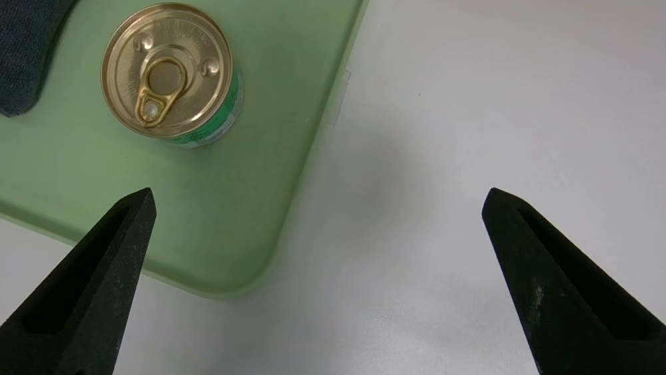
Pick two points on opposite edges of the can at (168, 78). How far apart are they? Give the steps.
True span ≈ 6.4 cm
Opposite edges: (107, 101), (232, 55)
Apparent span = √((232 − 107)² + (101 − 55)²) = 133 px
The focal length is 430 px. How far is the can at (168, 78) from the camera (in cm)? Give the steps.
Depth = focal length × true span / apparent span = 430 × 6.4 / 133 = 20.7 cm
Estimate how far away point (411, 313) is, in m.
0.224
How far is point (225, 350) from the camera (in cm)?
23.4
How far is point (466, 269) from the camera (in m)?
0.222
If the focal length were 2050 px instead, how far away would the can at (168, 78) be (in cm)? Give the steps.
Depth = focal length × true span / apparent span = 2050 × 6.4 / 133 = 98.6 cm
